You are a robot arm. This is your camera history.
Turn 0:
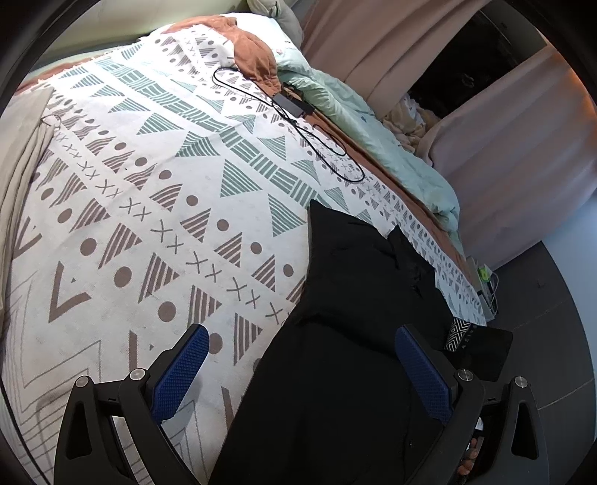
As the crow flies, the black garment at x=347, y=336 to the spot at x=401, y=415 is 13.9 cm.
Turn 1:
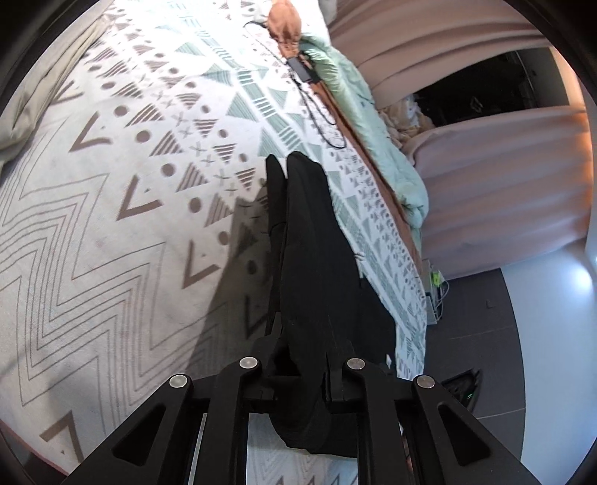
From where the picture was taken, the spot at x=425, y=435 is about 4.4 cm away.
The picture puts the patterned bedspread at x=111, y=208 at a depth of 13.0 cm.
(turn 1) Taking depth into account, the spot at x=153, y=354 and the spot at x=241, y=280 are 11.6 cm apart.
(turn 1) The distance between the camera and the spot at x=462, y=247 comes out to 152.2 cm.
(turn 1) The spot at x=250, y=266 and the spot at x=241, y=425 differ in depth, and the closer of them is the spot at x=241, y=425.
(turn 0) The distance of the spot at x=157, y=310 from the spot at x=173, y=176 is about 15.1 cm.
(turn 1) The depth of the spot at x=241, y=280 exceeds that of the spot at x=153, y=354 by 9.0 cm.
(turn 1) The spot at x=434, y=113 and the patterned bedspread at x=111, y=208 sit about 206.7 cm from each other.
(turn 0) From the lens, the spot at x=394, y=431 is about 20.3 cm away.
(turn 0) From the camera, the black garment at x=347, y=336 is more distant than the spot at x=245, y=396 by 9.8 cm.
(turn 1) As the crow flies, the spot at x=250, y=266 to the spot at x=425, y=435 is 22.2 cm.
